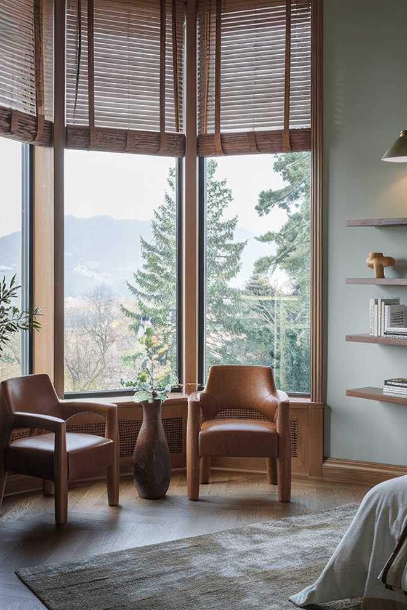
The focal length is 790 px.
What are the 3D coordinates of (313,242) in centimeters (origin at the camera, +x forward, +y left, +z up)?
(547, -77, 43)

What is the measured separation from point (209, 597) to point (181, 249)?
297 centimetres

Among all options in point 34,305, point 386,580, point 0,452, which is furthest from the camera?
point 34,305

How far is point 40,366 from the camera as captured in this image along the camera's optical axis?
5348 mm

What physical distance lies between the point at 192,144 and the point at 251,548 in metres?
3.00

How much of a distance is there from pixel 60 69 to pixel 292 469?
321 cm

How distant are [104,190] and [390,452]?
8.83 feet

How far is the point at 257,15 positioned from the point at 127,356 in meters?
2.63

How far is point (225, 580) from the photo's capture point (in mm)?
3568

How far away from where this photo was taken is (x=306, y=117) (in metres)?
5.51

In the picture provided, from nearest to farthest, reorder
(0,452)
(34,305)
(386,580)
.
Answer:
(386,580)
(0,452)
(34,305)

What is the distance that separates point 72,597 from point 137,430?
2250 millimetres

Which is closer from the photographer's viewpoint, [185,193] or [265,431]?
[265,431]

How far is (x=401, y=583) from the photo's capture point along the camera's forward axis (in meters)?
2.99

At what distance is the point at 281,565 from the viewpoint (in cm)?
374

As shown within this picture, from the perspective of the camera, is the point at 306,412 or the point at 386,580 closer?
the point at 386,580

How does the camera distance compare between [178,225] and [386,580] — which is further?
[178,225]

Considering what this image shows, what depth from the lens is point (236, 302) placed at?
580 cm

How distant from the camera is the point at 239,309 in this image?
5795 mm

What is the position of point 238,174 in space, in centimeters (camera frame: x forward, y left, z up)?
(575, -26, 96)

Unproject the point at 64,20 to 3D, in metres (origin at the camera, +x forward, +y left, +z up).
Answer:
(5.37, 0.96, 1.97)

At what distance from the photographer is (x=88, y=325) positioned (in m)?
5.57

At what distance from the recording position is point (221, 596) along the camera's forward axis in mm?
3394
